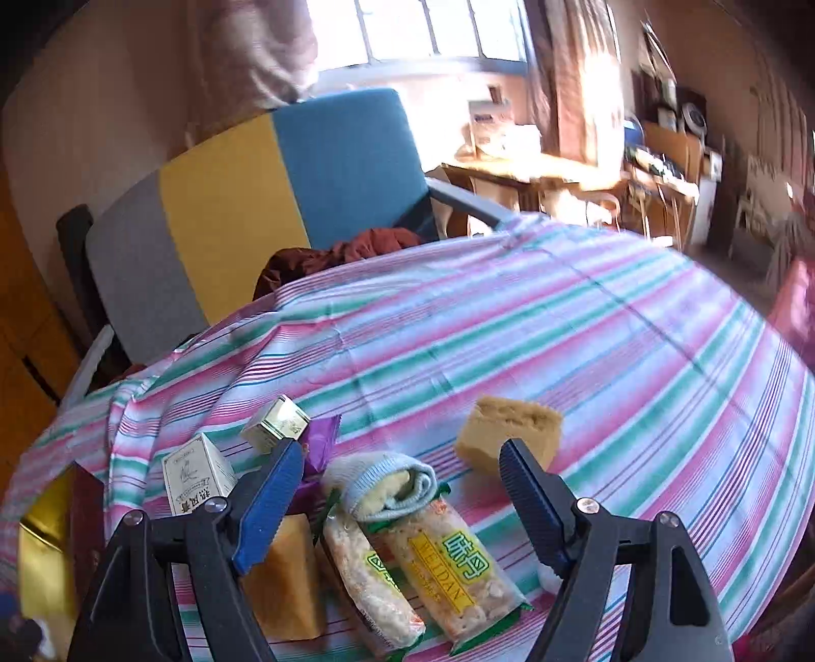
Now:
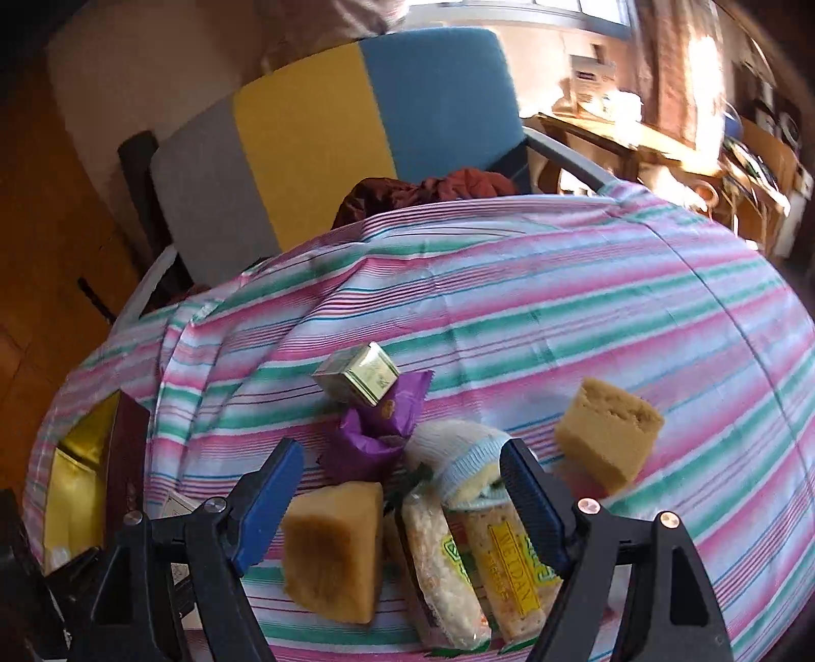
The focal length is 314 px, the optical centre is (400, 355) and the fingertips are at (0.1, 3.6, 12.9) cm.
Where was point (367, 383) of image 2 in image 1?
[281, 430]
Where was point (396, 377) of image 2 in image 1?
[307, 423]
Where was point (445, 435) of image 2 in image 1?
[351, 462]
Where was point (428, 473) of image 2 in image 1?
[337, 496]
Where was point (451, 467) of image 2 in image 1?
[352, 485]
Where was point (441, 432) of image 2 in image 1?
[348, 462]
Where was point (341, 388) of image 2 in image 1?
[265, 441]
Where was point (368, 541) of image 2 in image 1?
[301, 563]
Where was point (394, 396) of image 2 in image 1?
[308, 440]
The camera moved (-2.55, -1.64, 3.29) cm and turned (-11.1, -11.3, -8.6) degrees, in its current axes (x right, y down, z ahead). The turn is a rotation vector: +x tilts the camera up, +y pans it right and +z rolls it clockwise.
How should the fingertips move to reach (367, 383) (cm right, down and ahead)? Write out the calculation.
Same point in image 1: (281, 430)
Lens distortion: too large to triangulate
Depth ≈ 19.6 cm
Right of the camera = (x − centre x) × depth ÷ focal length = (367 − 400) × 19.6 ÷ 314 = -2.1 cm
Down from the camera = (y − centre y) × depth ÷ focal length = (383 − 355) × 19.6 ÷ 314 = 1.7 cm
Offset = (right, down, depth) − fingertips = (-2.1, 1.7, 19.6) − (0.1, 3.6, 12.9) = (-2.2, -1.9, 6.7) cm
Between the fingers? no
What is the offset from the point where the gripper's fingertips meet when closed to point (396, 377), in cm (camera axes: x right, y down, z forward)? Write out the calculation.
Same point in image 1: (307, 423)
Lens distortion: too large to triangulate
Depth ≈ 20.9 cm
Right of the camera = (x − centre x) × depth ÷ focal length = (396 − 400) × 20.9 ÷ 314 = -0.3 cm
Down from the camera = (y − centre y) × depth ÷ focal length = (377 − 355) × 20.9 ÷ 314 = 1.5 cm
Offset = (right, down, depth) − fingertips = (-0.3, 1.5, 20.9) − (0.1, 3.6, 12.9) = (-0.4, -2.1, 8.0) cm
Between the fingers? no
